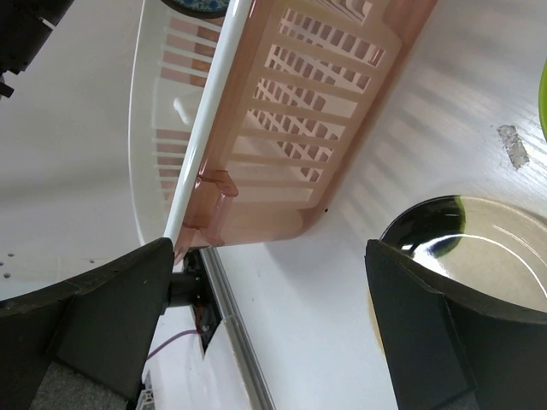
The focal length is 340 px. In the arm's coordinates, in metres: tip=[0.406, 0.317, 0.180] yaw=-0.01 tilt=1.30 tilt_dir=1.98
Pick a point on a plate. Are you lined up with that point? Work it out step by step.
Plate: pixel (485, 243)
Spot straight below the gripper: (458, 255)
Error right in the picture ≈ 0.018 m
Error up in the picture ≈ 0.007 m
Picture right, in the arm's axes = (cos(yaw), sin(yaw)) = (cos(-0.01), sin(-0.01)) = (1.000, -0.010)
Picture up, in the arm's axes = (-sin(yaw), cos(yaw)) = (0.010, 1.000)
Move = error right * picture right + error up * picture up = 0.018 * (1.000, -0.010) + 0.007 * (0.010, 1.000) = (0.018, 0.007) m
New position = tip + move = (0.406, 0.317) + (0.018, 0.007) = (0.424, 0.324) m
Length of the move = sqrt(0.018^2 + 0.007^2) = 0.019 m
Lined up (within 0.02 m)? 0.019 < 0.02, so yes
